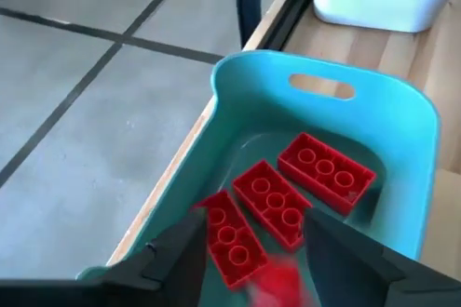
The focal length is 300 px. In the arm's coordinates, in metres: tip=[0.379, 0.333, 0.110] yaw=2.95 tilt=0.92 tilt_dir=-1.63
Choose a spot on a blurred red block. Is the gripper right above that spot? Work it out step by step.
Blurred red block: pixel (273, 293)
Spot straight below the gripper: (277, 281)
Offset right in the picture ≈ -0.003 m
Offset up in the picture ≈ -0.007 m
Picture right, in the arm's axes = (cos(yaw), sin(yaw)) = (cos(2.95), sin(2.95)) = (-0.982, 0.190)
Picture up, in the arm's axes = (-sin(yaw), cos(yaw)) = (-0.190, -0.982)
Move = offset right × picture right + offset up × picture up = -0.003 × (-0.982, 0.190) + (-0.007) × (-0.190, -0.982) = (0.004, 0.006) m
Target = tip + move = (0.379, 0.333) + (0.004, 0.006) = (0.383, 0.339) m
Distance to move = √(0.004² + 0.006²) = 0.007 m
Lined up (within 0.02 m)? 0.007 < 0.02, so yes
